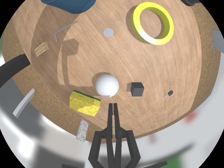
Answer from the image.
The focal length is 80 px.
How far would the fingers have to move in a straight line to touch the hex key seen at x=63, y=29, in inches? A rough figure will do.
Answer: 9 in
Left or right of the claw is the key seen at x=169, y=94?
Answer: right
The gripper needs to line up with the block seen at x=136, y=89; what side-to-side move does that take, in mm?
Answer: right: 63 mm
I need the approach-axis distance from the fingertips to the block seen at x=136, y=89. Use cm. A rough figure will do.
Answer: 5 cm
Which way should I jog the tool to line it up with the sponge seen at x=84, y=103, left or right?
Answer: left
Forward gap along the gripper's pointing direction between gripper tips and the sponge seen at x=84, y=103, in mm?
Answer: 52 mm
